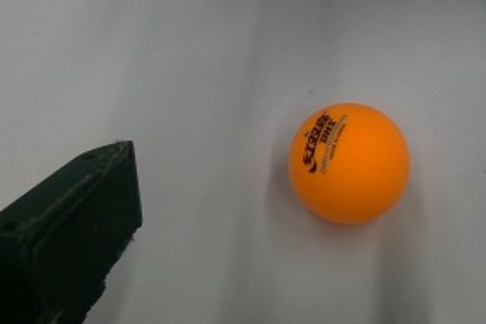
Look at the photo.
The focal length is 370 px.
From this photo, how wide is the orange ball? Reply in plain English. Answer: Edge to edge, the orange ball spans 38 millimetres.
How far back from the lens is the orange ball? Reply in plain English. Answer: The camera's distance to the orange ball comes out to 111 millimetres.
